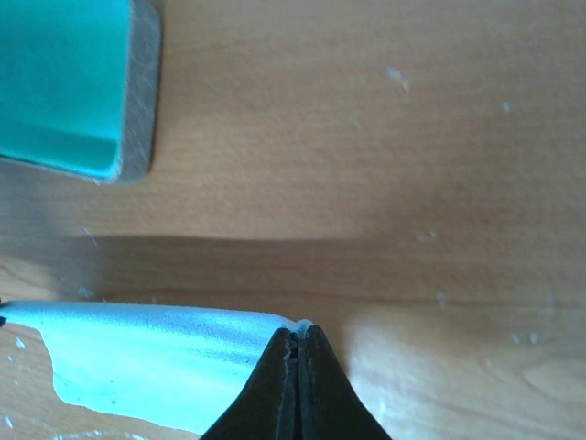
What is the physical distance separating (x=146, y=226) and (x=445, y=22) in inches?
4.86

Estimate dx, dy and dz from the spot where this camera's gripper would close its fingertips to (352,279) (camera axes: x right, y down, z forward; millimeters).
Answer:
(17, -13, 18)

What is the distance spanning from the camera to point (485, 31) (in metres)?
0.095

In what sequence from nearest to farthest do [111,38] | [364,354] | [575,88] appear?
[575,88] < [364,354] < [111,38]

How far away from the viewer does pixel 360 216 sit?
0.111m

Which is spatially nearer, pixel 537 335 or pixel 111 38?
pixel 537 335

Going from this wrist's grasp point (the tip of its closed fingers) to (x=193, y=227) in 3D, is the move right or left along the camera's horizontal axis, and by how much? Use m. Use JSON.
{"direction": "left", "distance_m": 0.038}

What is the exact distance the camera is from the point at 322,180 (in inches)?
4.50

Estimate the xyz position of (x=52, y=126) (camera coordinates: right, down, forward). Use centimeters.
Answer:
(-10.4, -4.0, 15.4)

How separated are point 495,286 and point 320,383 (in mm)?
64

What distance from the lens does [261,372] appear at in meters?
0.068

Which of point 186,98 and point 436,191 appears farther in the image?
point 186,98

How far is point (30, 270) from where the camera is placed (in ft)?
0.553

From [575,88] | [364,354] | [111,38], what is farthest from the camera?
[111,38]

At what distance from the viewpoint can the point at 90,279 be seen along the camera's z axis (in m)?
0.155

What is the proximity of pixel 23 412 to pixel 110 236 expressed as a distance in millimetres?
113

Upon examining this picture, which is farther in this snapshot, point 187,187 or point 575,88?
point 187,187

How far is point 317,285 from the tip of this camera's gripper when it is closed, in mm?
26

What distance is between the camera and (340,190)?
11.3cm

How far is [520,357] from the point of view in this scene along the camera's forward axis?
9.9 centimetres

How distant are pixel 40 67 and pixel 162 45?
2.54 inches

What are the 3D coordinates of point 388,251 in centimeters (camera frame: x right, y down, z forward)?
(2.9, 1.0, 10.9)

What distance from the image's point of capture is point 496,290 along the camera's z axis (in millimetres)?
99

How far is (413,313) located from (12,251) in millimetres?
185

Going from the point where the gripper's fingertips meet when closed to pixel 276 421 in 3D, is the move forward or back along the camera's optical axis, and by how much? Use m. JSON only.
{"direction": "back", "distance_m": 0.042}

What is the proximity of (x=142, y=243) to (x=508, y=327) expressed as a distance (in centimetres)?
13.0

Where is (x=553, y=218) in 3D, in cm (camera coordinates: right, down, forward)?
(6.8, 0.0, 9.3)
